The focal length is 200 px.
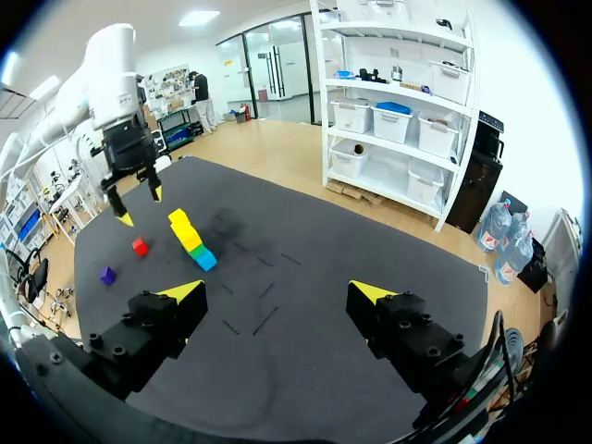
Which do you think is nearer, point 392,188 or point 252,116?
point 392,188

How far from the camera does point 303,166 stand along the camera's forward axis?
216.0 centimetres

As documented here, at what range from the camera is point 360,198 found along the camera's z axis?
5.177ft

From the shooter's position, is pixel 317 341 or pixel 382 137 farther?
pixel 382 137

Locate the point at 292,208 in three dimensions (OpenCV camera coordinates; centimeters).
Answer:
(2.2, -1.7, 46.2)

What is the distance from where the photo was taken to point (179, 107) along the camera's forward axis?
3.555 meters

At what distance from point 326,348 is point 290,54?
3952 mm

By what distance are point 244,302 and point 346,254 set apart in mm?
199

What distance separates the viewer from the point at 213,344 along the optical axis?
9.32 inches

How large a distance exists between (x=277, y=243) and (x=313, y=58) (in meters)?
3.374

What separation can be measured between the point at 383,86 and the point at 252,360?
1.490 metres

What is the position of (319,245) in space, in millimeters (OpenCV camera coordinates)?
(69, 58, 370)

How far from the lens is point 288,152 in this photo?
8.210 ft

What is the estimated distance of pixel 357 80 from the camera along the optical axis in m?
1.063

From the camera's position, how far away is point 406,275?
291 millimetres

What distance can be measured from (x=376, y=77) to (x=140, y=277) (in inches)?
68.86

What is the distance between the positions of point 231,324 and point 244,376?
88 mm

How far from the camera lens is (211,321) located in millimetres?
268

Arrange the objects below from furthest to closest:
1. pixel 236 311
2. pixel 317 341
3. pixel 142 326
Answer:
pixel 236 311, pixel 317 341, pixel 142 326

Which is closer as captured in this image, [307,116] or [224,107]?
[307,116]

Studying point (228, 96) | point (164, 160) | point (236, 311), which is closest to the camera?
point (236, 311)

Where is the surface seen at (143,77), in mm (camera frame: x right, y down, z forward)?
(-2929, -2907, 2503)

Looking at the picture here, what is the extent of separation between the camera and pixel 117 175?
0.819ft
